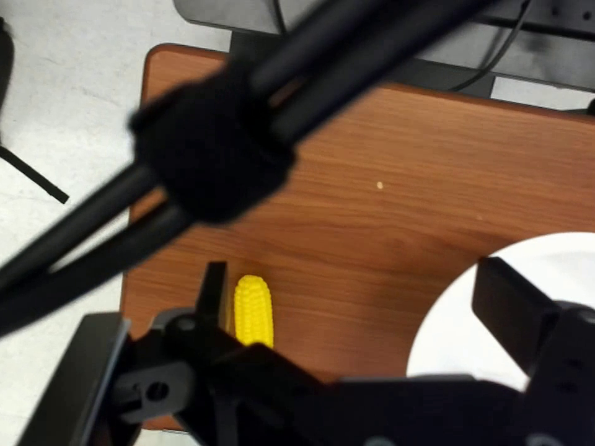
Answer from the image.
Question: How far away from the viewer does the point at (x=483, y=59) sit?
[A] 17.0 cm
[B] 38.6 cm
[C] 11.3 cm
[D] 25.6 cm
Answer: [B]

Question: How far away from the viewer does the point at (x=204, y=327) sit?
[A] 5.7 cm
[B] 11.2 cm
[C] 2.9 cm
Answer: [B]

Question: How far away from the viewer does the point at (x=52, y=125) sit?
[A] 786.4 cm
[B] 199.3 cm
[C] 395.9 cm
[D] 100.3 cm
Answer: [D]

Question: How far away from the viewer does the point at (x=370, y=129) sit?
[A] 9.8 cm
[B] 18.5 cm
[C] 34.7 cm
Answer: [C]

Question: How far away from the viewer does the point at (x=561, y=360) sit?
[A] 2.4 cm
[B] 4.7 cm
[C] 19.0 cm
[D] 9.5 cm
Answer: [D]

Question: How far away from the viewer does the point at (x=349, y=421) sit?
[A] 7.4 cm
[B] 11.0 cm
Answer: [A]

